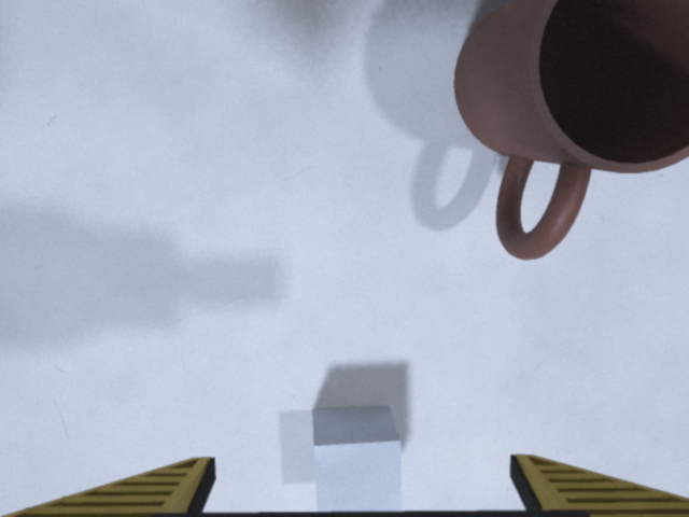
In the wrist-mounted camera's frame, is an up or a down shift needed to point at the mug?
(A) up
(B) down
A
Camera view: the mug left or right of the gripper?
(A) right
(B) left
A
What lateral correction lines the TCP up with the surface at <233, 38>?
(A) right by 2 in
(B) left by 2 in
B
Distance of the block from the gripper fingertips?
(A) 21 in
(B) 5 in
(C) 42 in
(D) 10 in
B
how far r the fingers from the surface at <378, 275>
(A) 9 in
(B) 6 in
B
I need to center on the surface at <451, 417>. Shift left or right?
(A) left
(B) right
B
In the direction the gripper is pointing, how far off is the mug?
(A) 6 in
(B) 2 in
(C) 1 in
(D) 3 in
A
